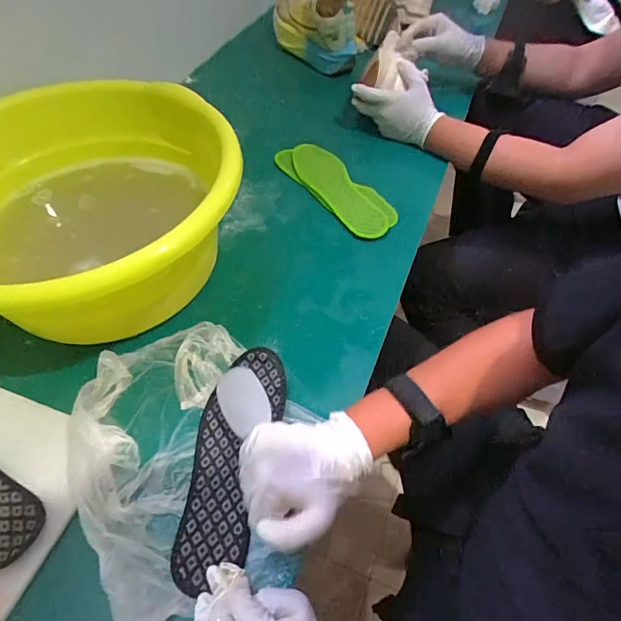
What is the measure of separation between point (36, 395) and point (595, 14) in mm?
1844

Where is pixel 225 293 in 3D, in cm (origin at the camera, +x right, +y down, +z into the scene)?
(-11.8, -2.4, 59.6)

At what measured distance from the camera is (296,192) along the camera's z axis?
718 millimetres

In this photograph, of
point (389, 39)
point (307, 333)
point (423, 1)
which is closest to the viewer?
point (307, 333)

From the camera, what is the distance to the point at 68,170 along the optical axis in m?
0.631

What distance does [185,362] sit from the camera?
0.527 meters

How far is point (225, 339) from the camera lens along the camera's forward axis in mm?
543

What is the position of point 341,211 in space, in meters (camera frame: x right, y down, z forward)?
(0.051, -0.159, 0.691)

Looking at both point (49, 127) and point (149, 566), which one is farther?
point (49, 127)

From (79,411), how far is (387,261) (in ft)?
1.453

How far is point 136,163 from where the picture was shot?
25.67 inches

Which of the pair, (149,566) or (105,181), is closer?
(149,566)

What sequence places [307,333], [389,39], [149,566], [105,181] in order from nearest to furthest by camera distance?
[149,566]
[307,333]
[105,181]
[389,39]

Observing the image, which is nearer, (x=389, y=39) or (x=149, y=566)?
(x=149, y=566)

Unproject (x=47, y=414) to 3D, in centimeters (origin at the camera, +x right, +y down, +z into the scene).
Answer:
(-29.6, 11.7, 48.4)

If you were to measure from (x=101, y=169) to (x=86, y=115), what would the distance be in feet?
0.262

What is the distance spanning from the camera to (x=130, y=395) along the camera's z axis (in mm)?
505

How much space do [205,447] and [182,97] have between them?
442 millimetres

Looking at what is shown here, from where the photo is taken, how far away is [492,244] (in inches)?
34.17

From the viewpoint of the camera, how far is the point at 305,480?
351mm

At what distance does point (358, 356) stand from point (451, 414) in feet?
0.514

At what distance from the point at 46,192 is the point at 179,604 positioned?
0.539 metres

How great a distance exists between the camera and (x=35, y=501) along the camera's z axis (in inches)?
16.68
